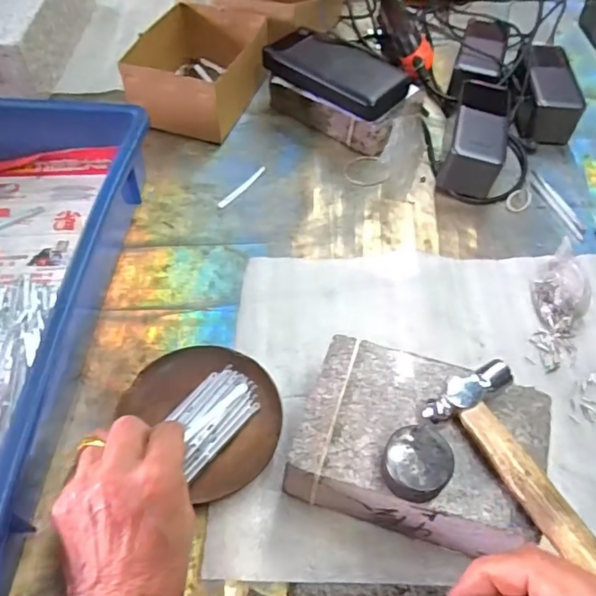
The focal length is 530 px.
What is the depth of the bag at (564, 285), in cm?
45.8
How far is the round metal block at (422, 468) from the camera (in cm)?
30.1
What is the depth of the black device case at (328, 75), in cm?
57.7
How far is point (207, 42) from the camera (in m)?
0.569
